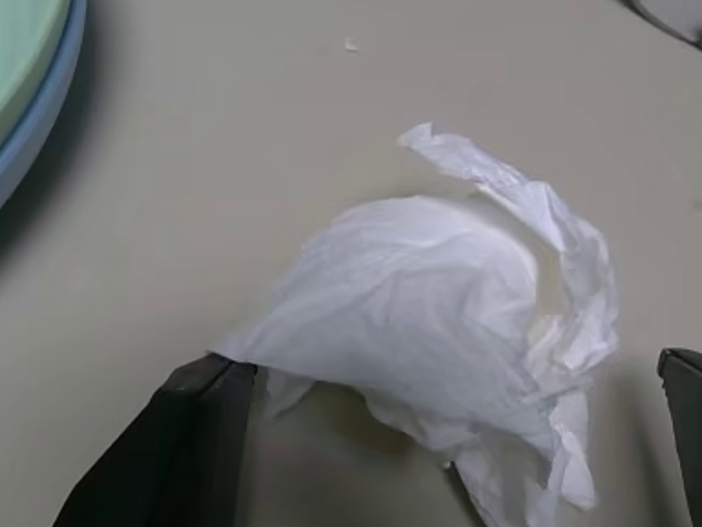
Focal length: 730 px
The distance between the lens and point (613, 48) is 0.178 metres.
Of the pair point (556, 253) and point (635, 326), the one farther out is point (635, 326).
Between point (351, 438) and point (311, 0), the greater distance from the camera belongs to point (311, 0).
